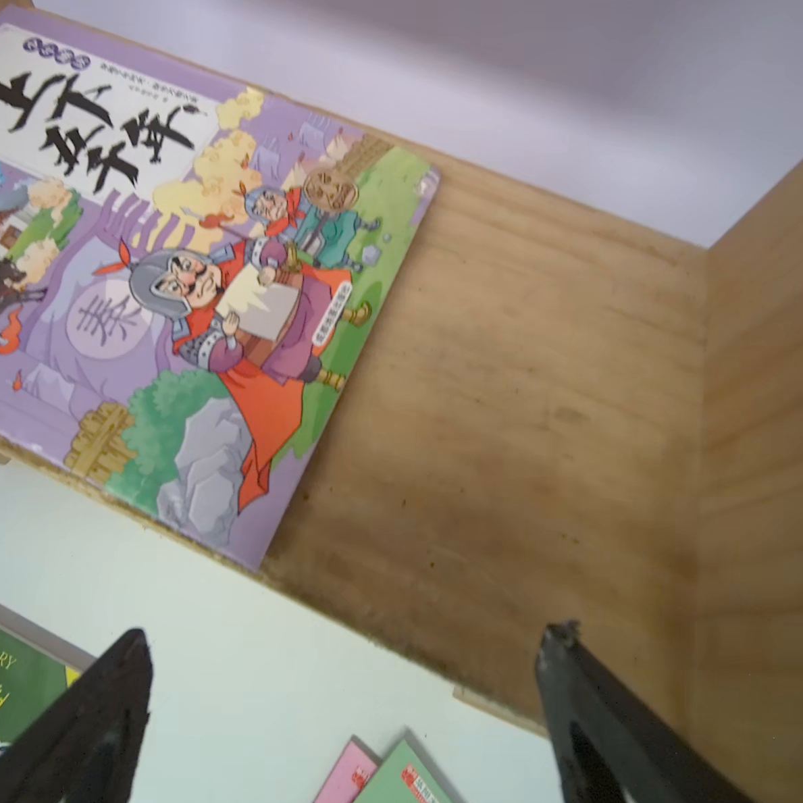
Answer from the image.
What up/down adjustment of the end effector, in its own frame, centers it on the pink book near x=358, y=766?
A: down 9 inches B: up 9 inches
A
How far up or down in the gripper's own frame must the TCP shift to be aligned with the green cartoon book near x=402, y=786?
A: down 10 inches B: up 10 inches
A
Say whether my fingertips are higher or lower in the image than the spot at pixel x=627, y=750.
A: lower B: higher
B
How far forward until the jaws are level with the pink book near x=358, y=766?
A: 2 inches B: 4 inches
B
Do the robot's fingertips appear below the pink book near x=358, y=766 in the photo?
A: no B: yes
A
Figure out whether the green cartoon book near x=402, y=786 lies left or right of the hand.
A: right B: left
A
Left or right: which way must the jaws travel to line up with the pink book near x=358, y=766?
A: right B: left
A
